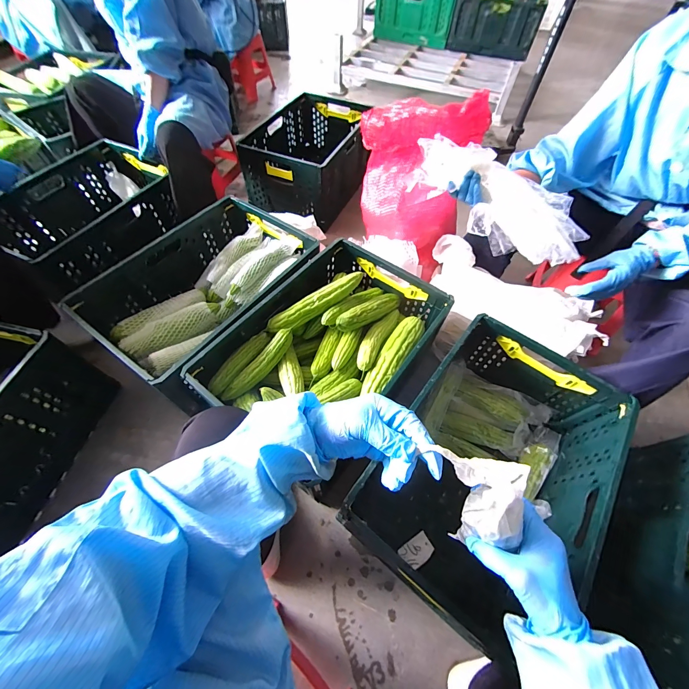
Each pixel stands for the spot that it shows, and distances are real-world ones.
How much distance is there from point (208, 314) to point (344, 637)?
2.930 feet

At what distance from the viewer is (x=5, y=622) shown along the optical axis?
19.7 cm

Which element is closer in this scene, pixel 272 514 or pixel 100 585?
pixel 100 585

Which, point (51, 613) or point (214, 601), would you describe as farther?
point (214, 601)

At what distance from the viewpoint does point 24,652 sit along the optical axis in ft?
0.601

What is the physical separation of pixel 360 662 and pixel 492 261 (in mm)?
1128

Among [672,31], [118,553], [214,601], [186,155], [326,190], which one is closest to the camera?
[118,553]

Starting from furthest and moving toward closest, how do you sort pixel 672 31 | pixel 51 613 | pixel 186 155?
pixel 186 155
pixel 672 31
pixel 51 613

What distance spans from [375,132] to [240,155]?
681mm

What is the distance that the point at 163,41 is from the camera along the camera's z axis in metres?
0.977

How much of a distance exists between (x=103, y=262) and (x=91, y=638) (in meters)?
1.120

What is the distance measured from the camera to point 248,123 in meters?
2.118

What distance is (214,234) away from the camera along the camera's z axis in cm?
107.4

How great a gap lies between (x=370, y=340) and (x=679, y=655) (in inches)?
31.52

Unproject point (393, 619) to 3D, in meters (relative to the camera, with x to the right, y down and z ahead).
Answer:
(0.113, 0.634, 0.706)

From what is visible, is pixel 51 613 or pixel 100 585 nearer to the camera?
pixel 51 613

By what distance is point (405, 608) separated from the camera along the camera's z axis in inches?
28.16

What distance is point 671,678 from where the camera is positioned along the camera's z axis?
532 mm

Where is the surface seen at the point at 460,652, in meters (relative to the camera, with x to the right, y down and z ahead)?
(0.259, 0.683, 0.679)

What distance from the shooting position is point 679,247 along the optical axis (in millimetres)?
625

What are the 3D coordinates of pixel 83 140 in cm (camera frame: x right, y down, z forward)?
(-106.1, -82.9, 124.4)

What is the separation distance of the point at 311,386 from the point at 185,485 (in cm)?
46.6

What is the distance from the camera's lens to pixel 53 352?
920 millimetres
